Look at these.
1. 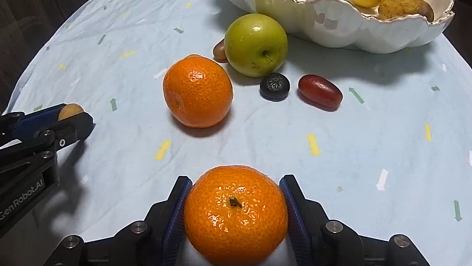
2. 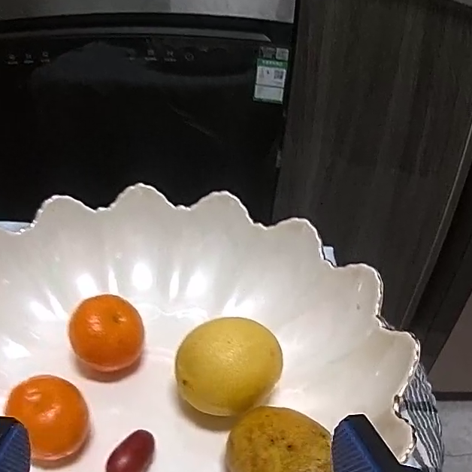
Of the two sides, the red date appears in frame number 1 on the right.
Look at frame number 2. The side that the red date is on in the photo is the left.
